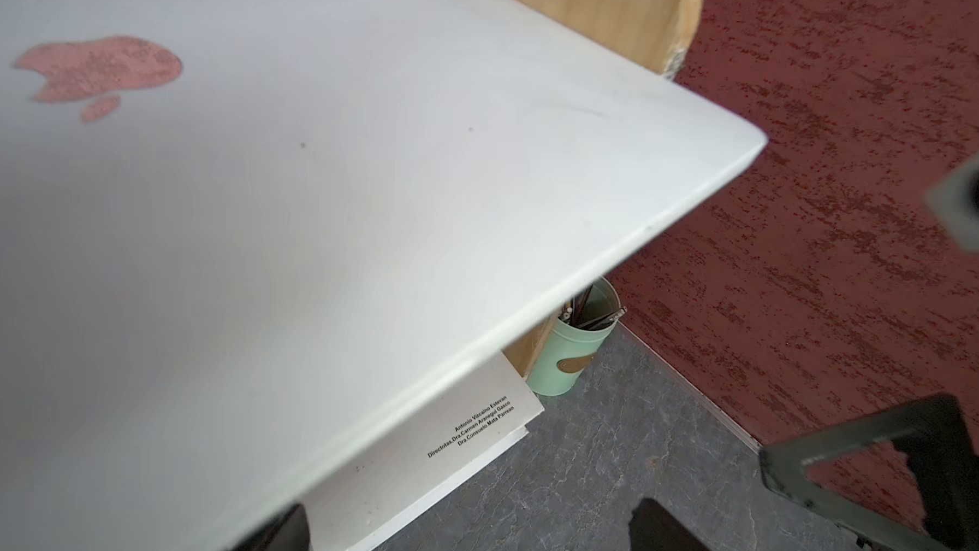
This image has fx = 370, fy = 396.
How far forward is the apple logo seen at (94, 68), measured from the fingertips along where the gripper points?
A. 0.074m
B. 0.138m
A. 0.074m
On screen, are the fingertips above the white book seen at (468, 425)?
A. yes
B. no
B. no
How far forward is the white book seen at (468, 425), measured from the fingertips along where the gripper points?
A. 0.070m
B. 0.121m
B. 0.121m
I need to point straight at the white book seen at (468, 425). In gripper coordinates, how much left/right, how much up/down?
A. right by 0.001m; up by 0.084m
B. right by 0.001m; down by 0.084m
B. right by 0.001m; down by 0.084m
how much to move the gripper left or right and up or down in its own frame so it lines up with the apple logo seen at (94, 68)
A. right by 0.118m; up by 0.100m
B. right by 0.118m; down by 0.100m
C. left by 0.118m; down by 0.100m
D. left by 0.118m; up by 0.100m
D. left by 0.118m; up by 0.100m
